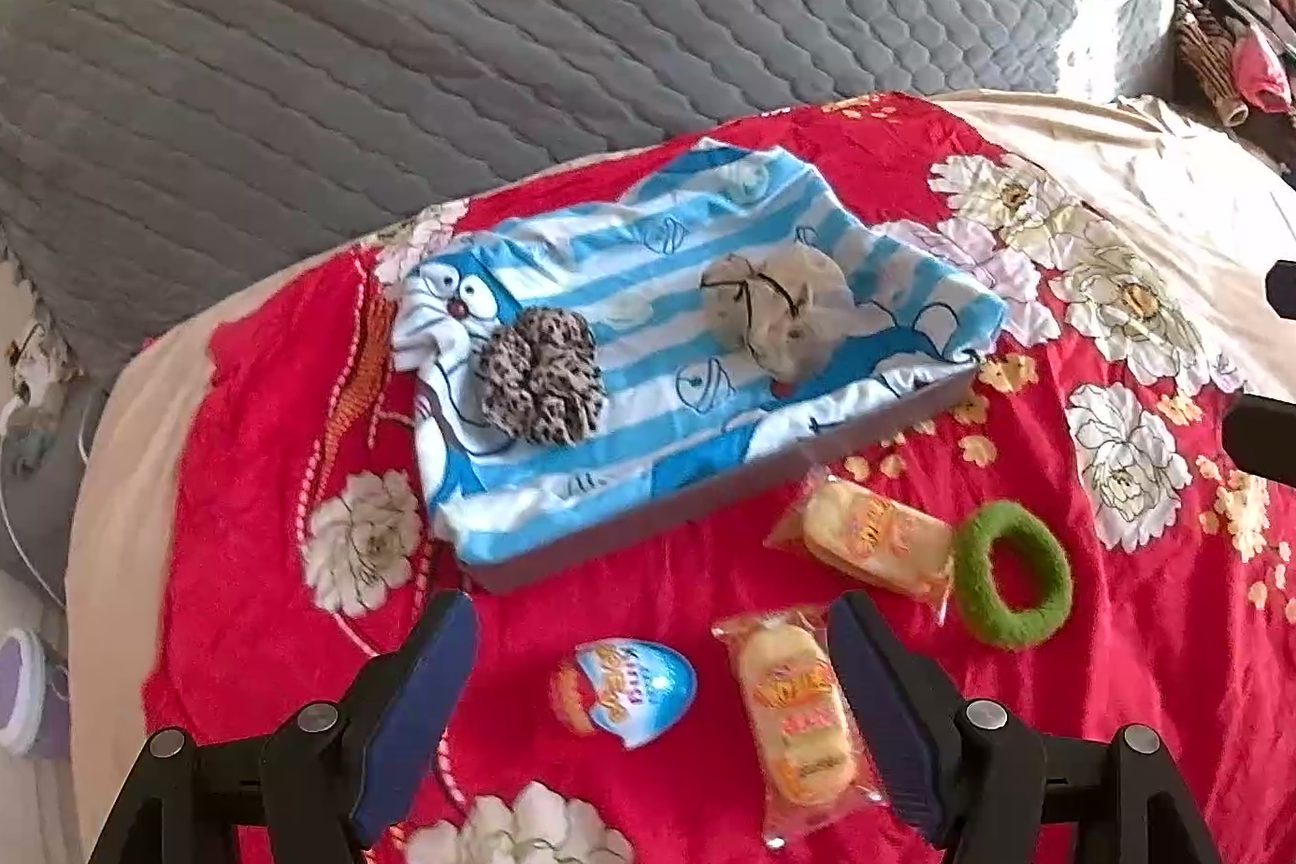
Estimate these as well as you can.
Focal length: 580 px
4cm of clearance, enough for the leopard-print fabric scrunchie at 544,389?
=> no
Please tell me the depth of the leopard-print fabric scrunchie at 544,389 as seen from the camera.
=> 32.7cm
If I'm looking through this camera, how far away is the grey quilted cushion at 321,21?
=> 37.3cm
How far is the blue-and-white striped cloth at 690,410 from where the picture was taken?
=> 34.0cm
